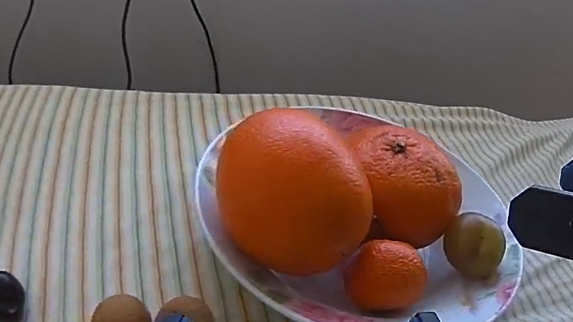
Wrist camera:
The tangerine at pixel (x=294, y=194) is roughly 61 mm across.
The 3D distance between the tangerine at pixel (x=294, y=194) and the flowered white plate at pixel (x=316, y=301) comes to 54 mm.
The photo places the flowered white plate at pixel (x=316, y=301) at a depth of 211 mm.
